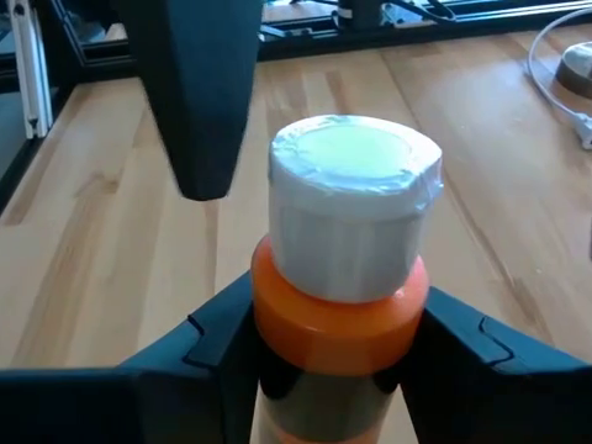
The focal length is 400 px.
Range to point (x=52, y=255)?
299 millimeters
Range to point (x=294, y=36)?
474 millimeters
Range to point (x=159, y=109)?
67 millimeters
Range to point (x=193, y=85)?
65 millimeters
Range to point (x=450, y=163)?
336 millimeters
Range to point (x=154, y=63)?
64 millimeters
